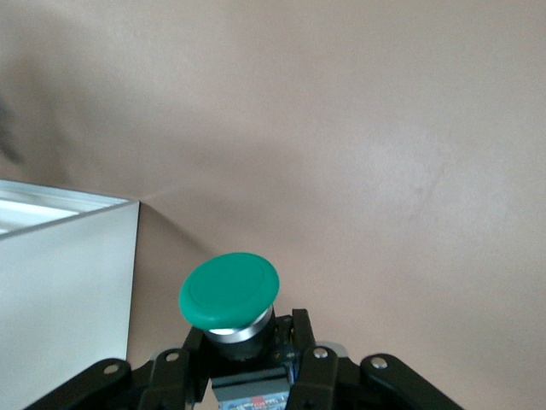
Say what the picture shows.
A black gripper holds a part with a round green top over a plain beige surface, with a white box-like object at the left.
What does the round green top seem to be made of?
Smooth plastic
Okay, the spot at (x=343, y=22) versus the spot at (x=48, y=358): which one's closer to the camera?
the spot at (x=48, y=358)
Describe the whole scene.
A plain, slightly shiny beige surface fills most of the view, with soft shadows across it. At the left is a pale, box-like object with an open top, cut off by the edge of the photo. At the bottom, black gripper fingers with visible screws hold a part with a round green top and a silver ring beneath it.
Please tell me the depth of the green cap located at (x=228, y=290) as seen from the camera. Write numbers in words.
twelve centimetres
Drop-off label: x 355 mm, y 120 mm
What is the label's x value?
355 mm
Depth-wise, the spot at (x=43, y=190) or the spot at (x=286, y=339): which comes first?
the spot at (x=286, y=339)
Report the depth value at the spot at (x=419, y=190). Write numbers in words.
thirty-seven centimetres
